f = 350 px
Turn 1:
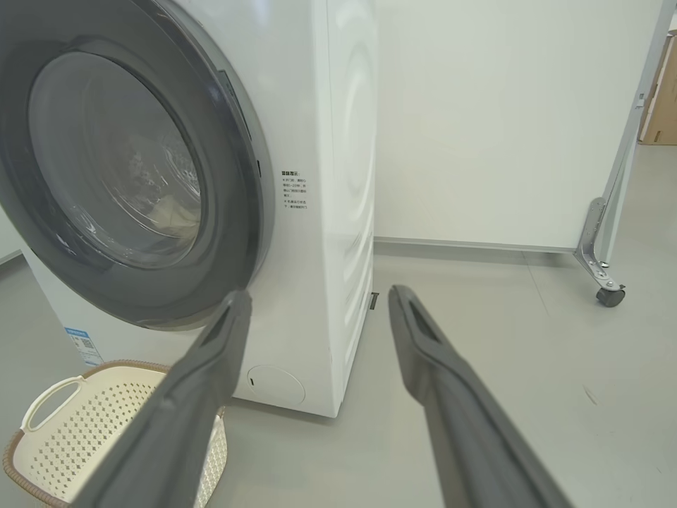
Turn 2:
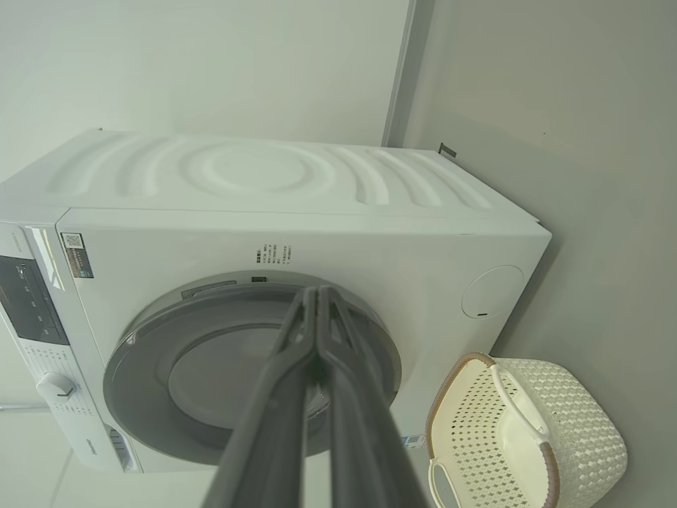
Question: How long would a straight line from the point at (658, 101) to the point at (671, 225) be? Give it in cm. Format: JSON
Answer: {"result_cm": 12.4}

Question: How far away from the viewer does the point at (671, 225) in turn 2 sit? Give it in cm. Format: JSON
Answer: {"result_cm": 34.8}

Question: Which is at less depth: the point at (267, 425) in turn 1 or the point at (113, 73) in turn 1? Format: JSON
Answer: {"result": "point at (113, 73) in turn 1"}

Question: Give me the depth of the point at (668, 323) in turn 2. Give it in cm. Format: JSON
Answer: {"result_cm": 35.8}

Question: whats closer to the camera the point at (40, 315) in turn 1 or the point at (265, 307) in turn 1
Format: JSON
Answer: {"result": "point at (265, 307) in turn 1"}

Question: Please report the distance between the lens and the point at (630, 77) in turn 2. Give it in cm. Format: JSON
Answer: {"result_cm": 37.4}

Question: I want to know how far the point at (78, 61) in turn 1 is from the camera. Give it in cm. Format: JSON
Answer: {"result_cm": 40.5}

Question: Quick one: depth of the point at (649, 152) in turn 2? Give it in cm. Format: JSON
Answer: {"result_cm": 36.3}

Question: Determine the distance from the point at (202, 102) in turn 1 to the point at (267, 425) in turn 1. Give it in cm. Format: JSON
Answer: {"result_cm": 54.9}

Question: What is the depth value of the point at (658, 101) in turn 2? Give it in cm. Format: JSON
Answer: {"result_cm": 35.0}

